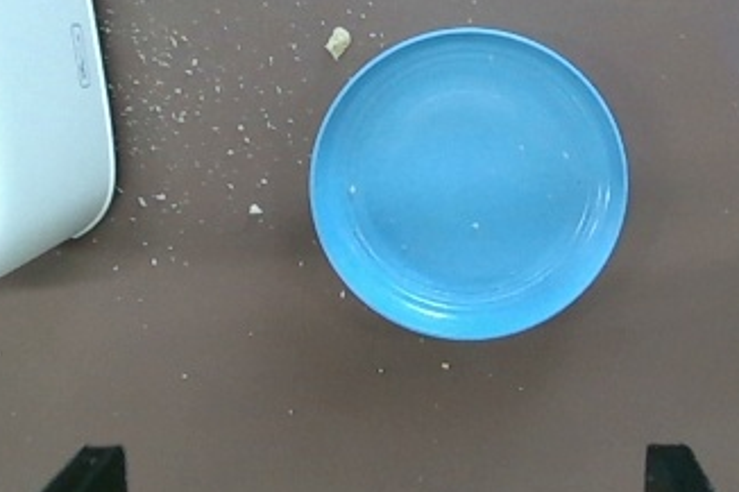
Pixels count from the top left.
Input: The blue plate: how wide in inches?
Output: approximately 7.7 inches
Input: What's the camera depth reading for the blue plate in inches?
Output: approximately 22.2 inches
